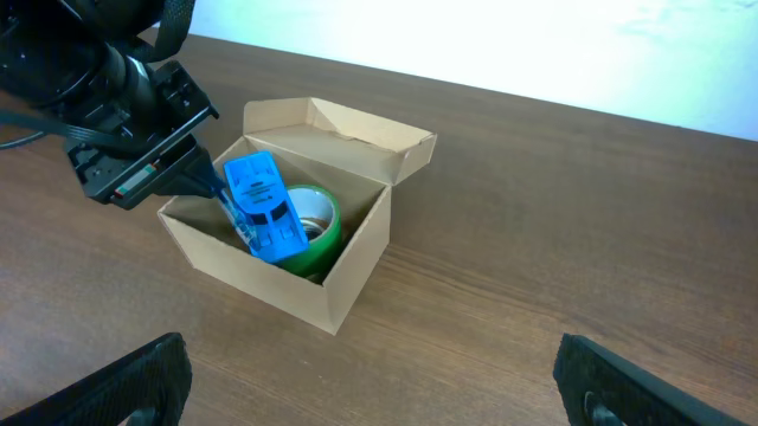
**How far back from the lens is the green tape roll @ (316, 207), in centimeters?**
approx. 43.1 centimeters

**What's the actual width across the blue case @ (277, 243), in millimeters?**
approx. 51 millimeters

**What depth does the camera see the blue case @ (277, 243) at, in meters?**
approx. 0.368 meters

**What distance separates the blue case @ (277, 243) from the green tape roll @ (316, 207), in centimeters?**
approx. 7.8 centimeters

